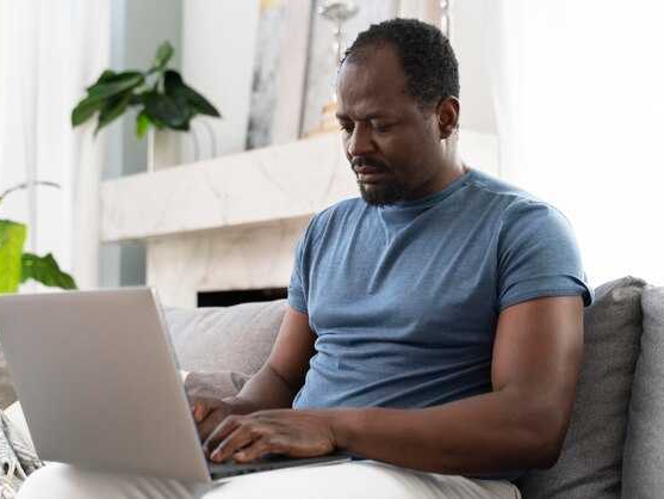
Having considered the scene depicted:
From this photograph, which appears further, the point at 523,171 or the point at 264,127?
the point at 264,127

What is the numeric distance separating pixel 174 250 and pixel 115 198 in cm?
33

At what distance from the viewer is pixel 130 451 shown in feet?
4.15

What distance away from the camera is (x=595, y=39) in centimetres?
301

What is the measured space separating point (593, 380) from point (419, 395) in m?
0.25

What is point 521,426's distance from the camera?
1.35m

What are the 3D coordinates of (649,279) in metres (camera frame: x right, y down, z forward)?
(0.83, 0.08, 2.83)

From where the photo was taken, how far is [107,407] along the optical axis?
4.15 feet

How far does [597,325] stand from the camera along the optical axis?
1.57 meters

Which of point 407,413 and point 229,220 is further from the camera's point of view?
point 229,220

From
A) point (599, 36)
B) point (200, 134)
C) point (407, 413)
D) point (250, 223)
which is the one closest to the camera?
point (407, 413)

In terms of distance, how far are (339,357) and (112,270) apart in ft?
10.2

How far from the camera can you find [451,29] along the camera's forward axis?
3209 mm

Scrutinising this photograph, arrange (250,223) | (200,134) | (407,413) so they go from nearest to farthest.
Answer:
(407,413), (250,223), (200,134)

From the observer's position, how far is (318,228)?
1.86 metres

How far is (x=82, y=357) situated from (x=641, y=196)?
1.96 metres

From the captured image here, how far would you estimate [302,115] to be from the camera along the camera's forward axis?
3856 mm

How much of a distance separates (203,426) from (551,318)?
51 cm

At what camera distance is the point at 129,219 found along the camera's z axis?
13.8ft

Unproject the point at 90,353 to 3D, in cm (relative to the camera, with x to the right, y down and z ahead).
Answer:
(-28, 12, 126)

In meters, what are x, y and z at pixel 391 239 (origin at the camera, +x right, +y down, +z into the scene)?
(0.09, -0.02, 1.68)

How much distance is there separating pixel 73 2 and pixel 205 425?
3.22 m

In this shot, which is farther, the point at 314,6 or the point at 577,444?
the point at 314,6
